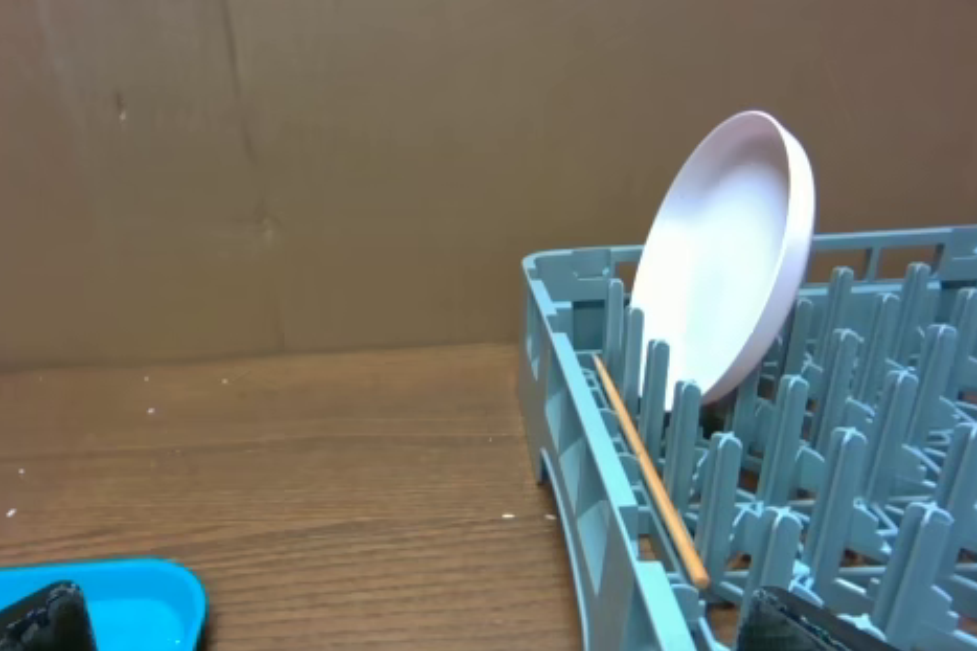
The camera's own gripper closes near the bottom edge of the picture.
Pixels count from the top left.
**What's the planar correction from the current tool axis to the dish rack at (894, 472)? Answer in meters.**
0.259 meters to the right / 0.129 meters down.

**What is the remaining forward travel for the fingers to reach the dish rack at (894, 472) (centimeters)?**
23.8 centimeters.

